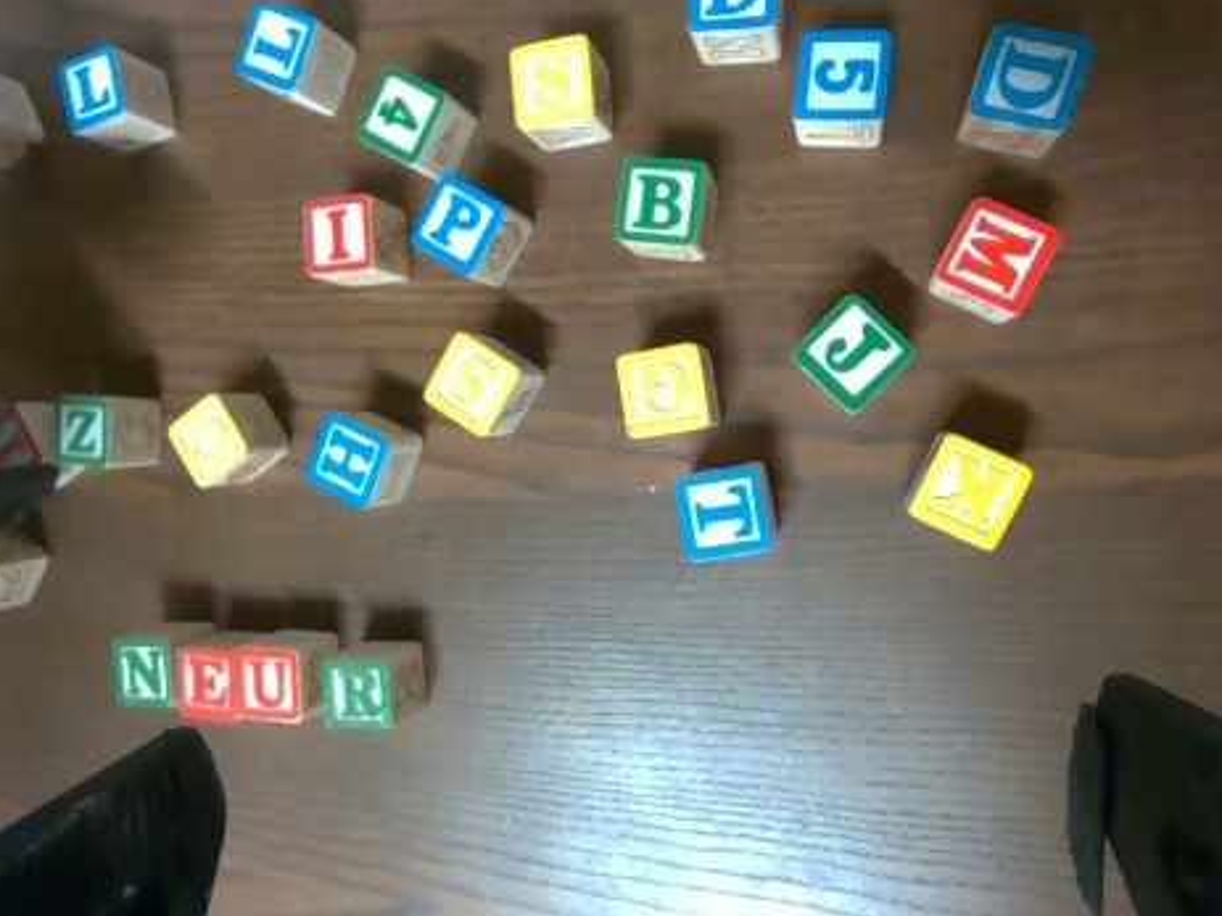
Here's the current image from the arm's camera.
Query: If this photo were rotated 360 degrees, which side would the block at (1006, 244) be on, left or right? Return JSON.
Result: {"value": "right"}
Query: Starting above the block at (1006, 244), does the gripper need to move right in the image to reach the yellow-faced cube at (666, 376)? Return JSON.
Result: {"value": "no"}
